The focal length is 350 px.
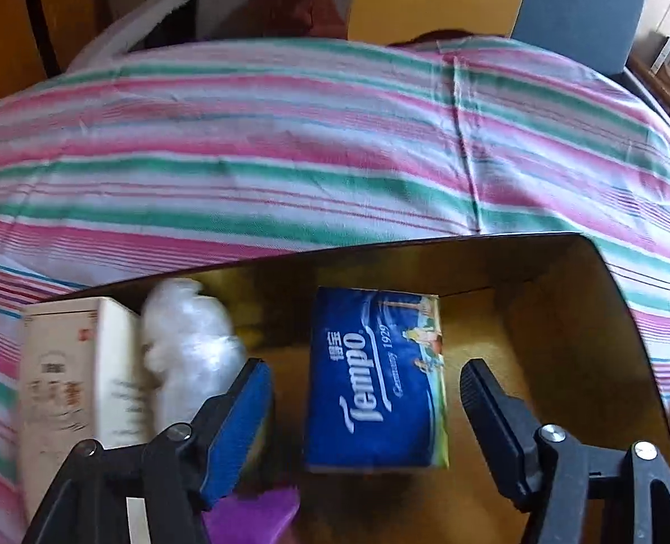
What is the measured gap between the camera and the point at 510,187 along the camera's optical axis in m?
0.233

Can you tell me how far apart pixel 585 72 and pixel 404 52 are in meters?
0.249

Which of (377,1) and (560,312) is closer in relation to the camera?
(560,312)

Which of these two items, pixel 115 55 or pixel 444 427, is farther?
pixel 115 55

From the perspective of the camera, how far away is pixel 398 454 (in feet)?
0.357

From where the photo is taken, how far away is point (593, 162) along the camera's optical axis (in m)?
0.270

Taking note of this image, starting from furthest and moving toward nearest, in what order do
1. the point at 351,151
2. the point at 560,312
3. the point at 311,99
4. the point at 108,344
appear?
the point at 311,99 > the point at 351,151 > the point at 560,312 > the point at 108,344

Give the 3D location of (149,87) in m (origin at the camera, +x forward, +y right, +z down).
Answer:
(0.264, -0.183, -0.175)

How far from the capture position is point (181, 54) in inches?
11.22

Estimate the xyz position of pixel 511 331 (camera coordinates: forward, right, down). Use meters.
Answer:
(0.173, 0.097, 0.033)

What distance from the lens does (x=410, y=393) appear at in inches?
4.76

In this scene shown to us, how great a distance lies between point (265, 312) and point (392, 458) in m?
0.087

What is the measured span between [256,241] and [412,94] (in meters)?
0.199

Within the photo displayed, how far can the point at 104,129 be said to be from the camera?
23.8cm

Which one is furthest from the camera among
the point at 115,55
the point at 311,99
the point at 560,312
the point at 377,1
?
the point at 377,1

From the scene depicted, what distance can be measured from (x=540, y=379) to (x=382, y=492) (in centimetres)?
10.5

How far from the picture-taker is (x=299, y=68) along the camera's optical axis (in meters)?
0.281

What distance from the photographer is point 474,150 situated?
0.250 meters

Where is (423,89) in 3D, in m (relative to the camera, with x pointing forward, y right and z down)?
(0.281, 0.079, -0.170)

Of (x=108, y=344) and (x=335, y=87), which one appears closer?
(x=108, y=344)

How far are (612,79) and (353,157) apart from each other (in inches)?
37.21

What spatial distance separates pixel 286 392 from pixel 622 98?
483 millimetres

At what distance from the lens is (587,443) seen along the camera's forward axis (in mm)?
138
